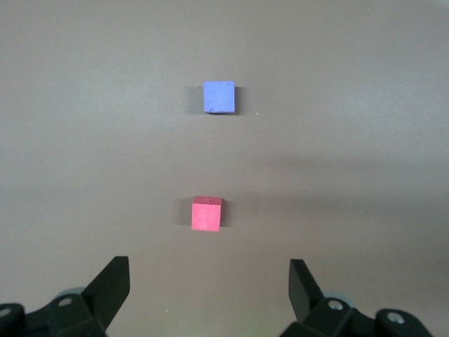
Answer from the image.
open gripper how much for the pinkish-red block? 0.058 m.
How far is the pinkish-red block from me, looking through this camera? 0.577 m.
